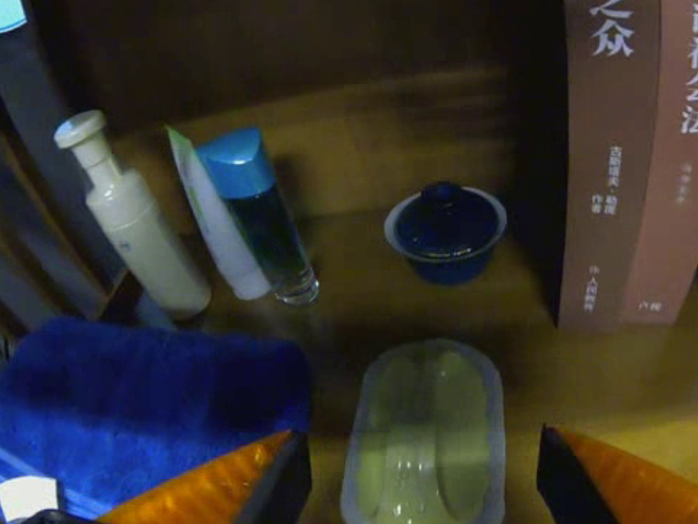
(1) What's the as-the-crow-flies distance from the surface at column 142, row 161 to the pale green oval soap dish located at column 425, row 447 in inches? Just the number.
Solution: 14.4
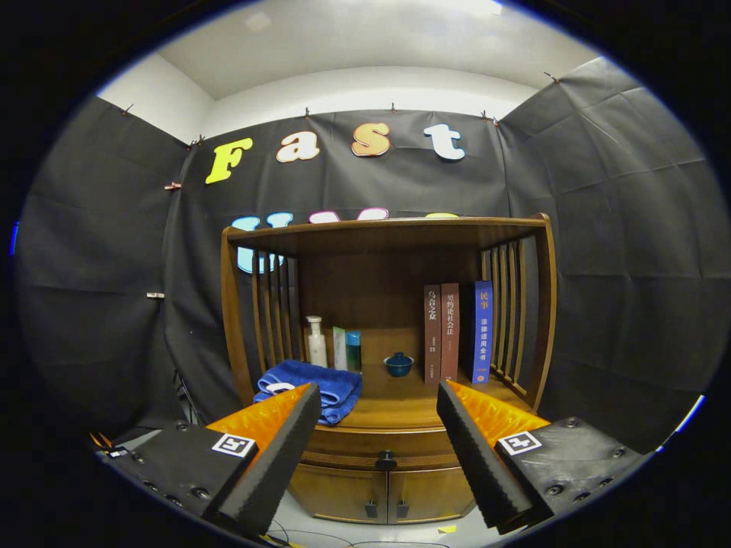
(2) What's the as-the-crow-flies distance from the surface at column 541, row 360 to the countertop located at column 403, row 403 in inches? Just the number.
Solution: 11.1
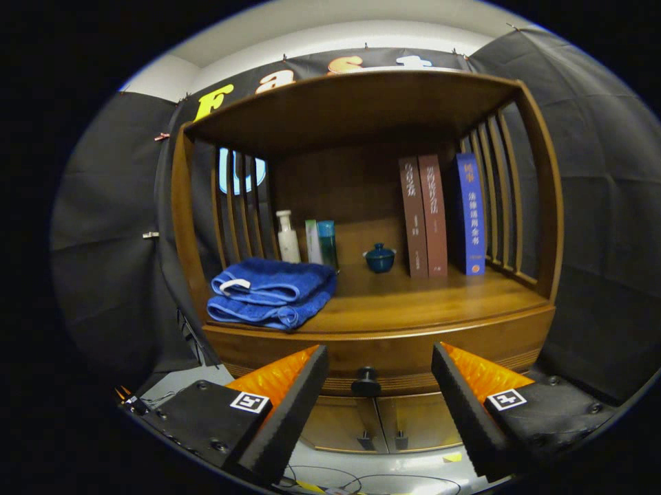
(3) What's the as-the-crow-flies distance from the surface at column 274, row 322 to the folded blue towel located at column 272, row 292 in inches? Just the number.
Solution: 1.9
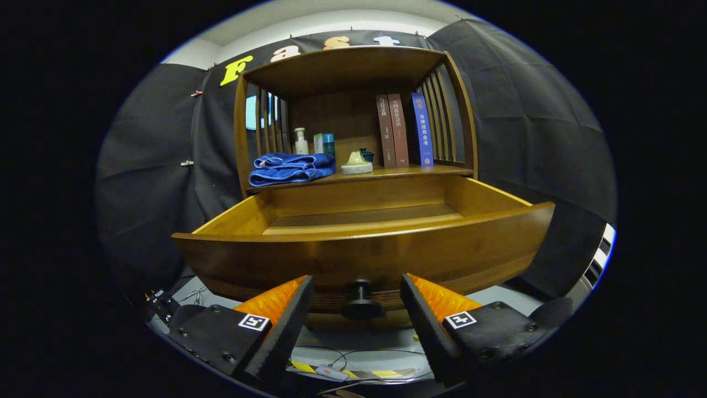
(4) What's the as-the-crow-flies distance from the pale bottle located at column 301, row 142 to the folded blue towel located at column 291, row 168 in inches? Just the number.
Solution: 9.9
